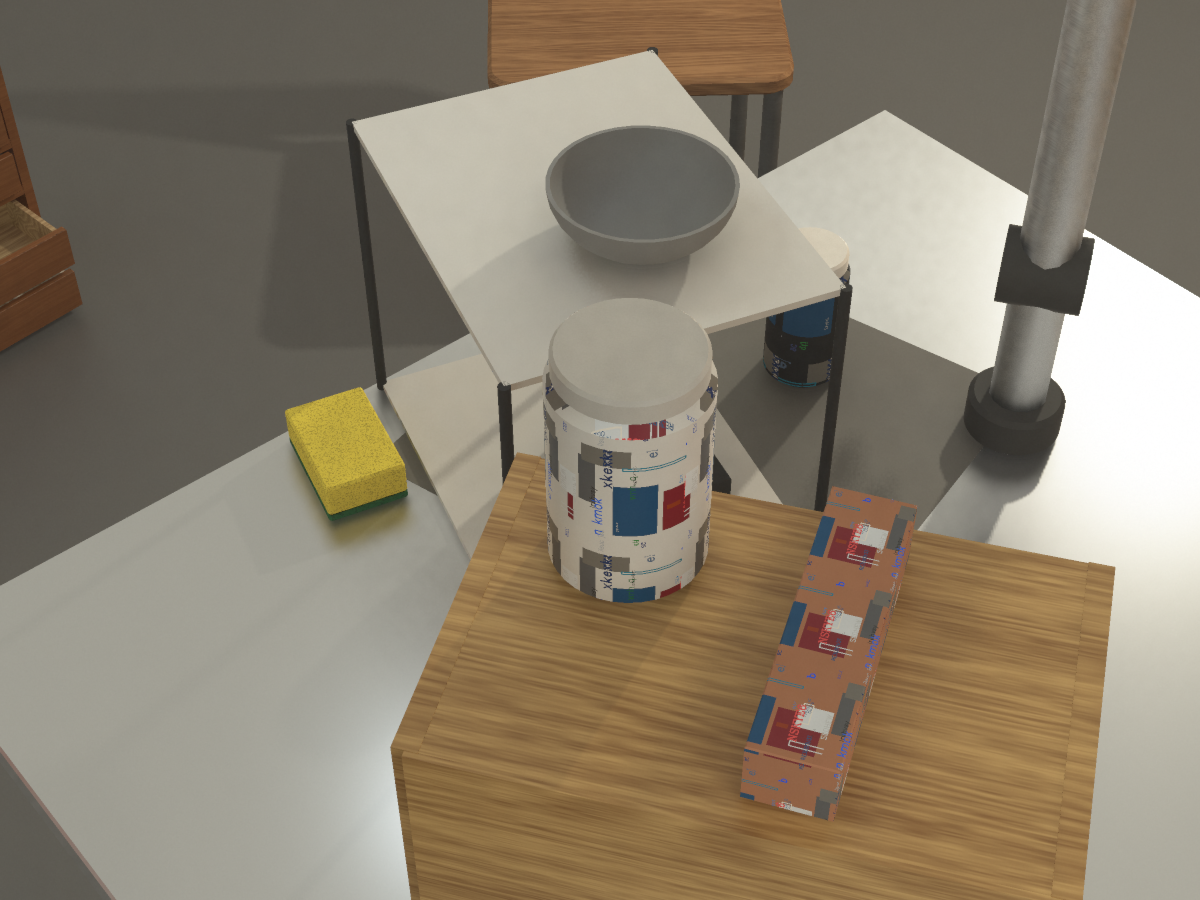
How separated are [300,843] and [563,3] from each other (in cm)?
182.7

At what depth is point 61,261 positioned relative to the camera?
9.418 ft

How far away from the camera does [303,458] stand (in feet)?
4.664

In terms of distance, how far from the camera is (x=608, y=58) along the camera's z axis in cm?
266.2

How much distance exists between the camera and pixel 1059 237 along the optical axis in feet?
4.304

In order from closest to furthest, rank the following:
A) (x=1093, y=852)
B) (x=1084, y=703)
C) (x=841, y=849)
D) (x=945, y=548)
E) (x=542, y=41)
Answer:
(x=841, y=849) < (x=1084, y=703) < (x=945, y=548) < (x=1093, y=852) < (x=542, y=41)

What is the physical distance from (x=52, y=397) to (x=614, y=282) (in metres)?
1.842

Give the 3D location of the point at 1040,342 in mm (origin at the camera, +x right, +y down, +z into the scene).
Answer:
(328, -80, 1380)

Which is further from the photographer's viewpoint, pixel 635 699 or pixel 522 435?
pixel 522 435

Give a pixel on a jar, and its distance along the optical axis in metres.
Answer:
(629, 448), 0.877 metres

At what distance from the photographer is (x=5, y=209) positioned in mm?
2942

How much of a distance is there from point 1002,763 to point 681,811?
0.158 metres

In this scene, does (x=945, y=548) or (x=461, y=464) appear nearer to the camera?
(x=945, y=548)

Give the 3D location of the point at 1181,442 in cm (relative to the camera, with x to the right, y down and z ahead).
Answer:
(45.8, -0.6, 145.7)

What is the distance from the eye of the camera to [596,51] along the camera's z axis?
267.5 centimetres

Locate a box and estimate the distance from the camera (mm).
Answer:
(828, 655), 888 mm

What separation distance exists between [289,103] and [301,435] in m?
2.098

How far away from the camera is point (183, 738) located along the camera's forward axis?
1.256 m

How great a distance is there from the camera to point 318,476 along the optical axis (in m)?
1.386
